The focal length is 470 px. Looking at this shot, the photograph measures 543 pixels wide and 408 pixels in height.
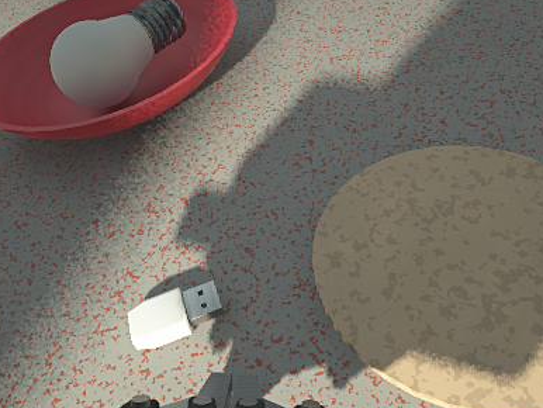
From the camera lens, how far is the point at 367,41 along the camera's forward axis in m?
0.26

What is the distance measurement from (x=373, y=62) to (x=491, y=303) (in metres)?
0.14

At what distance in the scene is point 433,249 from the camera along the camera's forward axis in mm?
162

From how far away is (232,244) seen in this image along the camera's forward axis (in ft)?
0.60

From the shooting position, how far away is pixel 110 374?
0.509ft

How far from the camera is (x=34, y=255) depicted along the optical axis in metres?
0.20

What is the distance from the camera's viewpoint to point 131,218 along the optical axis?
0.657 ft

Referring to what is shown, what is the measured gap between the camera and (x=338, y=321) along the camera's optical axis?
0.15m

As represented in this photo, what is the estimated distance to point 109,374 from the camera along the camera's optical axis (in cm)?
15.5

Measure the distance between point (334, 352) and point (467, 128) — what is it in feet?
0.38

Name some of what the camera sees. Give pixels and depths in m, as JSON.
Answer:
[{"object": "bowl", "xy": [33, 90], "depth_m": 0.267}, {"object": "USB stick", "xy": [173, 314], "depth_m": 0.157}, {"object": "coaster", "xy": [473, 280], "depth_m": 0.153}, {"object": "bulb", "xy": [113, 51], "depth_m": 0.220}]

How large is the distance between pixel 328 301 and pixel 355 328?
12 mm

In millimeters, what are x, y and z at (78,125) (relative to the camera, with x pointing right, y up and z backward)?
(-83, 33, -199)

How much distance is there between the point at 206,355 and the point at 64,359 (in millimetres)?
51

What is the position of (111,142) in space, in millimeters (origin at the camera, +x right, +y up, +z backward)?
(-81, 31, -238)
